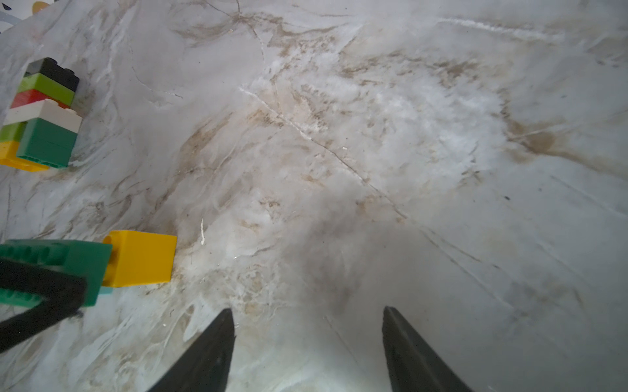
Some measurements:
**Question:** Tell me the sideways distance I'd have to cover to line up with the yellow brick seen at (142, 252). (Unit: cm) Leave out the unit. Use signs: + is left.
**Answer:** 11.0

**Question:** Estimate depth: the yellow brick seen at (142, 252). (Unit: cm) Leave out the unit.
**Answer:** 14.5

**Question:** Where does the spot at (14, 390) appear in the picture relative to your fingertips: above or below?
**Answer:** below

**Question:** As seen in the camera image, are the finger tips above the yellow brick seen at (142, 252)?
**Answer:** no

